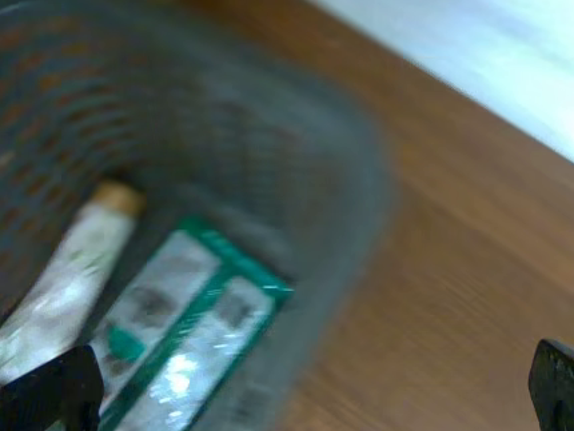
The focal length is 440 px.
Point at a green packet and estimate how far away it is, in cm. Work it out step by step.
Location: (191, 312)
Opposite edges: (113, 306), (216, 386)
Size in pixels = √((216 - 113)² + (386 - 306)²) = 130 px
Real size ≈ 13.1 cm
Depth = focal length · real size / size in pixels = 440 · 13.1 / 130 = 44.3 cm
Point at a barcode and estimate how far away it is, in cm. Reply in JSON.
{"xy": [232, 308], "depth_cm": 43.5}
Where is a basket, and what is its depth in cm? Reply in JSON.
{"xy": [67, 86], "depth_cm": 33.3}
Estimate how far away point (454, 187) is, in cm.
53.0
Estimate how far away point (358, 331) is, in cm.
47.5
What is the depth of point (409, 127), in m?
0.550
